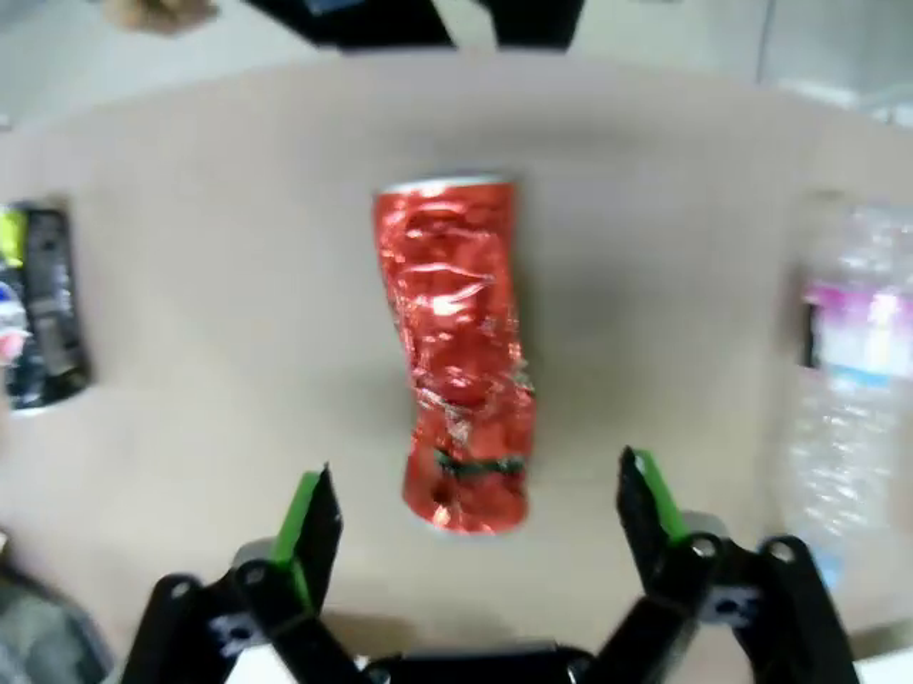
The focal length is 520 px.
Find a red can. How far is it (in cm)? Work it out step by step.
Position in the image: (457, 378)
Opposite edges: (440, 180), (476, 533)
Size in pixels = sqrt((476 - 440)^2 + (533 - 180)^2) = 355 px
Physical size: about 11.0 cm
Depth = focal length * physical size / size in pixels = 520 * 11.0 / 355 = 16.1 cm
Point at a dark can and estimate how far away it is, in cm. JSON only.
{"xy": [36, 307], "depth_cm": 19.3}
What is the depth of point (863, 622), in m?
0.203
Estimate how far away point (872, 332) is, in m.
0.155
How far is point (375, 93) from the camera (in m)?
0.184
